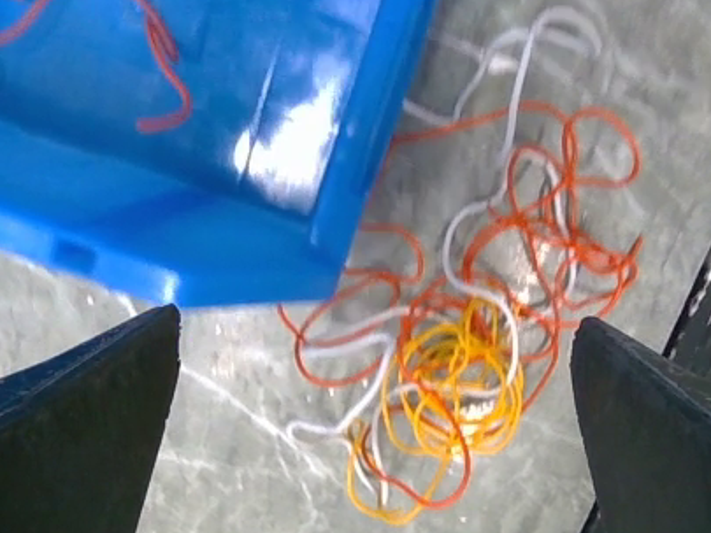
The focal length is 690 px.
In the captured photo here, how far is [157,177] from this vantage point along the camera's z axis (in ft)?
0.931

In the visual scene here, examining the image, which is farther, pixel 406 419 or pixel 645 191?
pixel 406 419

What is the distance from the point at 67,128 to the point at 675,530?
0.901 ft

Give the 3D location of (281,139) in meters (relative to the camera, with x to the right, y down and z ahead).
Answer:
(-0.030, -0.053, 0.285)

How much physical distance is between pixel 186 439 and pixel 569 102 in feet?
0.733

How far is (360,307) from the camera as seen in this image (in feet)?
0.981

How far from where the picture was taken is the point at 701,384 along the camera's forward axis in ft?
0.333

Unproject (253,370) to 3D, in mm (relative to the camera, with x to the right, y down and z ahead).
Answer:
(-45, 46, 309)

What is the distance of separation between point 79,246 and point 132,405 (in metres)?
0.075

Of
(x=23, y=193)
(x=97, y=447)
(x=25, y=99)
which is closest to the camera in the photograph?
(x=97, y=447)

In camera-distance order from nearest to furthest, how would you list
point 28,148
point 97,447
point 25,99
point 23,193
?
point 97,447
point 23,193
point 28,148
point 25,99

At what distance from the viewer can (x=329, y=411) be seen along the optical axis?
1.018 feet

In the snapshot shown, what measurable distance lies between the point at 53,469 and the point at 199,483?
235 mm

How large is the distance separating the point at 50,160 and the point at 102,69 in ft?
0.164

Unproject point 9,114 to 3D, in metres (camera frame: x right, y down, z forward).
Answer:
(-0.143, -0.063, 0.292)

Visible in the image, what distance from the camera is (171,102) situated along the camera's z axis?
0.286 meters

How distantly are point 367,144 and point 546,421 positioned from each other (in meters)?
0.154

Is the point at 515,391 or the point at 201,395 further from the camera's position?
the point at 201,395

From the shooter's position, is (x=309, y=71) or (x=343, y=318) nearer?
(x=309, y=71)

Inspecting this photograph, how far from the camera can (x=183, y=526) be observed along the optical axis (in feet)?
1.076

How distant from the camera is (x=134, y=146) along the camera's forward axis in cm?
29.1

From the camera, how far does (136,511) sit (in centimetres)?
13.1

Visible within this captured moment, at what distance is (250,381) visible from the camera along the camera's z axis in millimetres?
310
